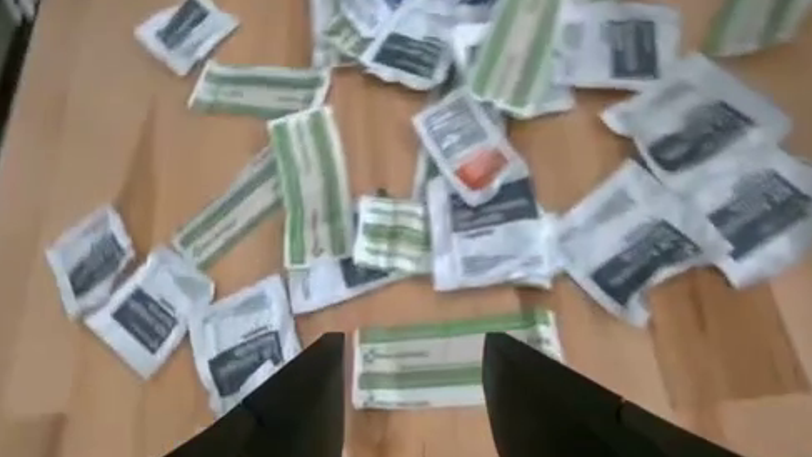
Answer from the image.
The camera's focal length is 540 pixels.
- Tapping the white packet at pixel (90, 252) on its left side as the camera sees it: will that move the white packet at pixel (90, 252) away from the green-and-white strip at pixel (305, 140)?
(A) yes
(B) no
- B
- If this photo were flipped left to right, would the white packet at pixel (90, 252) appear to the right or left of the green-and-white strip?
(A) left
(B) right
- B
